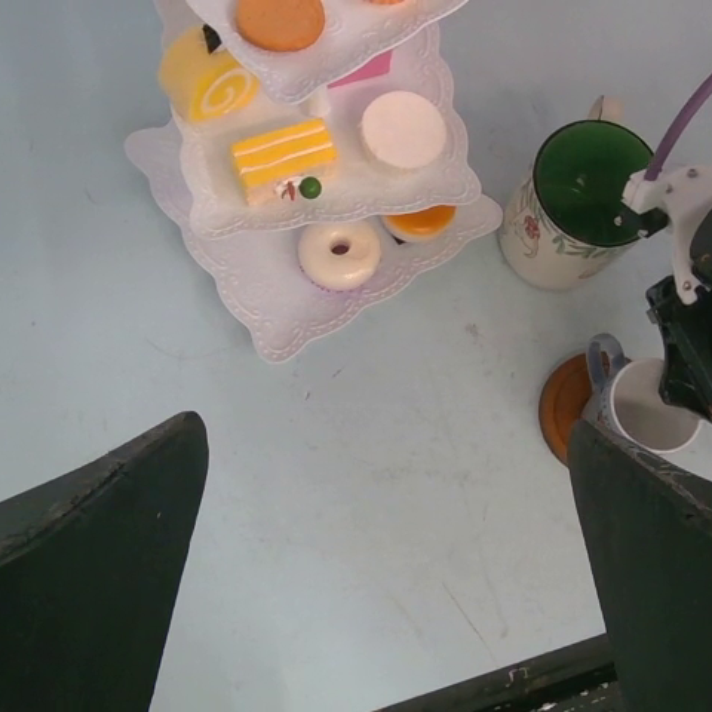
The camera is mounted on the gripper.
my fingertips and the green-lined mug at pixel <577, 186>: how far apart?
The green-lined mug at pixel <577, 186> is 15.5 in away.

What's the along-axis gap between the gripper tips and the three-tier stand at pixel <263, 319>?
The three-tier stand at pixel <263, 319>: 10.9 in.

What direction, left or right, puts the gripper in line with the three-tier stand at pixel <263, 319>?
Left, that's it.

